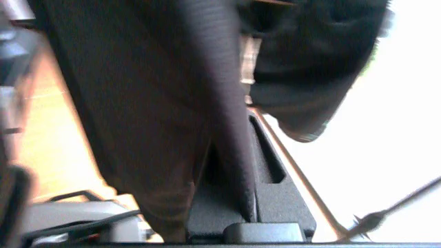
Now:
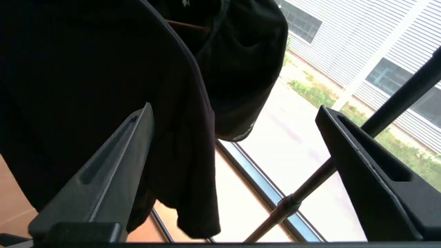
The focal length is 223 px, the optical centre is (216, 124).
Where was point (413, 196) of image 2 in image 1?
on the gripper
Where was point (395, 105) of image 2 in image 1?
out of view
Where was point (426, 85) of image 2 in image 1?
out of view
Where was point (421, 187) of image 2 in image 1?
on the gripper
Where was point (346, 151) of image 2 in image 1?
on the gripper
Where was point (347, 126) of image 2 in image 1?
on the gripper
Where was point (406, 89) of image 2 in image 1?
out of view
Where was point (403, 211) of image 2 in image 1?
on the gripper
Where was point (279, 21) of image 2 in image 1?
out of view
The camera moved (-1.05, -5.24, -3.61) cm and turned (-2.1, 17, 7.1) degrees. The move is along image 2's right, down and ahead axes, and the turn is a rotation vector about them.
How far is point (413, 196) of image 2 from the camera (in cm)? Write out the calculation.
Match in image 1: it moves with the camera, so can't triangulate
Depth by eye ~ 8.2 cm
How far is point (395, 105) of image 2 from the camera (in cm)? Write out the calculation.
Match in image 1: out of view, so can't triangulate
Depth by eye ~ 29.1 cm
